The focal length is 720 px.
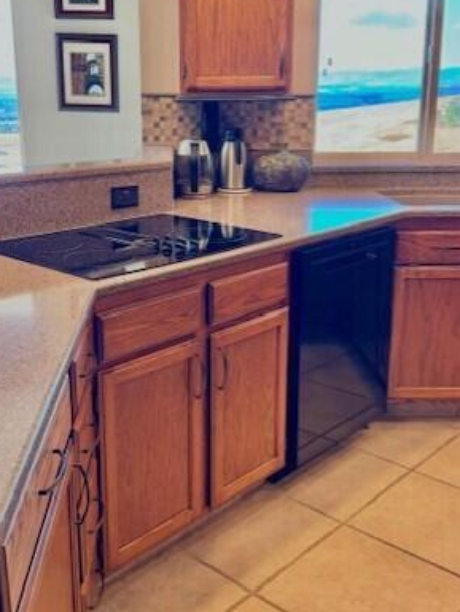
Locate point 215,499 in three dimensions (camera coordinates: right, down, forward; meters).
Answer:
(-0.05, 0.61, 2.29)

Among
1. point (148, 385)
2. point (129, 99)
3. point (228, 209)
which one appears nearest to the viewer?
point (148, 385)

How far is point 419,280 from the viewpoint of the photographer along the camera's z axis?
2.95 metres

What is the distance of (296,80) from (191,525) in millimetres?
2050

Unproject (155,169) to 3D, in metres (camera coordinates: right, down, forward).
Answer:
(-0.28, -0.52, 2.67)

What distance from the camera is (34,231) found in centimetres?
232

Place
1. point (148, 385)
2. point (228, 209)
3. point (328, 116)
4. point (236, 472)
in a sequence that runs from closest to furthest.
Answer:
1. point (148, 385)
2. point (236, 472)
3. point (228, 209)
4. point (328, 116)

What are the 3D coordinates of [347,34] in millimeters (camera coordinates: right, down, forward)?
(558, -1292, 3376)

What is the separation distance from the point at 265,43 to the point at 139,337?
1550 mm

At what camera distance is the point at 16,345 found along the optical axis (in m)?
1.38

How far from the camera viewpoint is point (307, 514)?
246 centimetres

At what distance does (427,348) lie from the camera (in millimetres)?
3055

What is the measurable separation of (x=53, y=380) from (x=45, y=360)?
0.09 metres

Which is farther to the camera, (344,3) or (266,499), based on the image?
(344,3)

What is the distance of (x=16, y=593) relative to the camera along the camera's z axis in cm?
100

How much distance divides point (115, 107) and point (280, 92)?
1.96 metres

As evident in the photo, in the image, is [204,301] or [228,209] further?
[228,209]

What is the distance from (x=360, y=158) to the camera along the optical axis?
11.5 feet

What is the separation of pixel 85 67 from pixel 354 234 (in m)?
2.70

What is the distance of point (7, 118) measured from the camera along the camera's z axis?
4.73 meters

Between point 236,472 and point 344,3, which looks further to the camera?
point 344,3

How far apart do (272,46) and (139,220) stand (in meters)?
0.95

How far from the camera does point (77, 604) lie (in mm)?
1577
